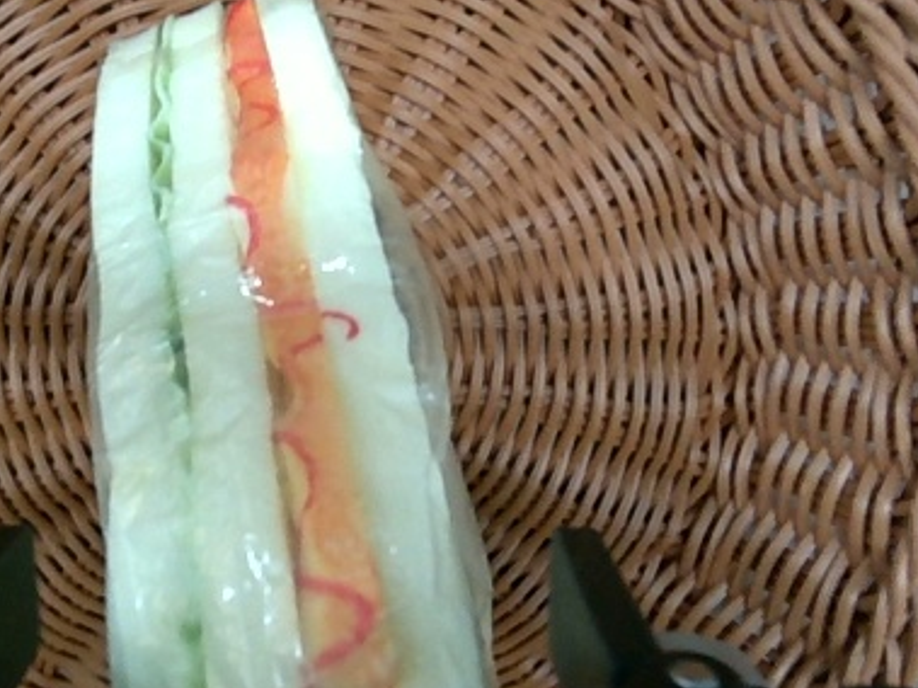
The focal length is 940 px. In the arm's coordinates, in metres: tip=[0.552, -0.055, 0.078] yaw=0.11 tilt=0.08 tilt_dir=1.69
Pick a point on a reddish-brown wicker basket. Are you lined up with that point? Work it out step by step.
Reddish-brown wicker basket: pixel (727, 141)
Going straight down, the gripper lands at: (300, 550)
Gap right in the picture ~ 0.094 m
Gap up in the picture ~ 0.072 m
Picture right, in the arm's axes = (cos(yaw), sin(yaw)) = (cos(0.11), sin(0.11)) = (0.994, 0.110)
Picture up, in the arm's axes = (-sin(yaw), cos(yaw)) = (-0.110, 0.994)
Move = gap right * picture right + gap up * picture up = 0.094 * (0.994, 0.110) + 0.072 * (-0.110, 0.994) = (0.086, 0.082) m
Target = tip + move = (0.552, -0.055) + (0.086, 0.082) = (0.638, 0.027) m
Length of the move = sqrt(0.086**2 + 0.082**2) = 0.119 m
Lined up (within 0.02 m)? 0.119 >= 0.02, so no
